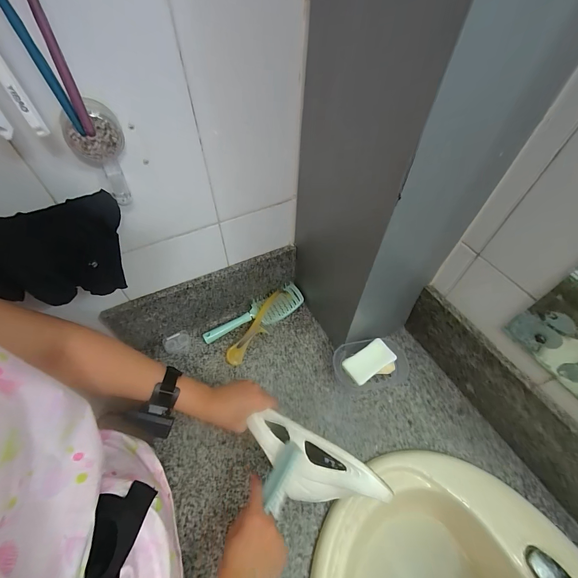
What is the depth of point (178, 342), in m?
0.641
